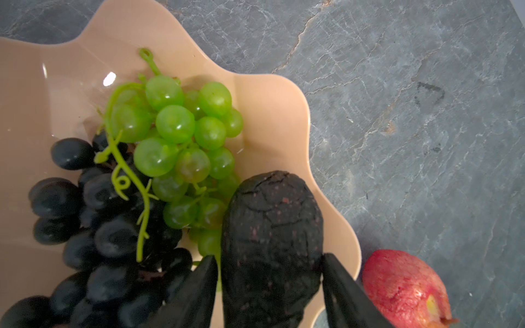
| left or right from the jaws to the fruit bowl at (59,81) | left |
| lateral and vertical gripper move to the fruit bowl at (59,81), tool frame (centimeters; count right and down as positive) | (-11.9, -7.9) |
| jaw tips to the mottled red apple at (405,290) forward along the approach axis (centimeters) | 1.8 |
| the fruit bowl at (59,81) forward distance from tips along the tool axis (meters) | 0.056 |
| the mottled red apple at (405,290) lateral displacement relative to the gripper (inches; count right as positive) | +4.1 |
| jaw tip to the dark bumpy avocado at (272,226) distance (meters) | 0.028 |
